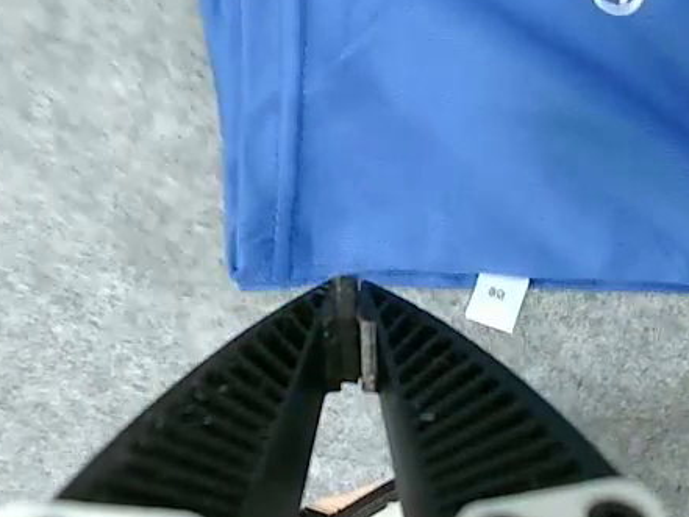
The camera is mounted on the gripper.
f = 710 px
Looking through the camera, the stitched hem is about 20 cm away.
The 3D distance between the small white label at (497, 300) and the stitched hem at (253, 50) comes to 10 cm.
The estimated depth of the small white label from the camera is 21 cm.
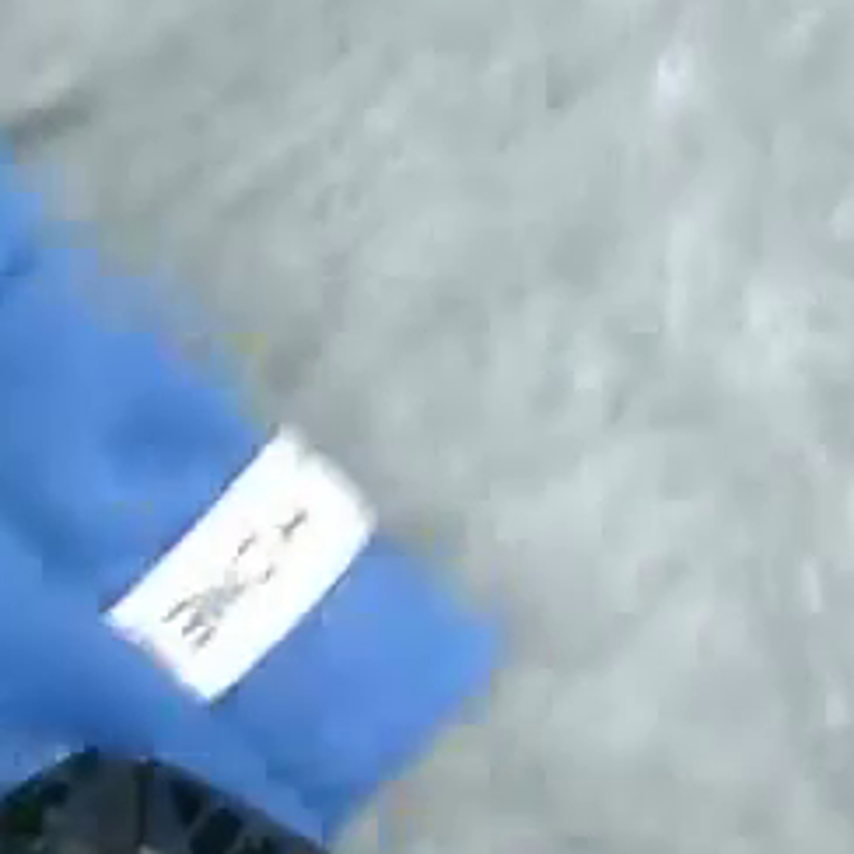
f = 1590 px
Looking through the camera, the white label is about 12 cm away.
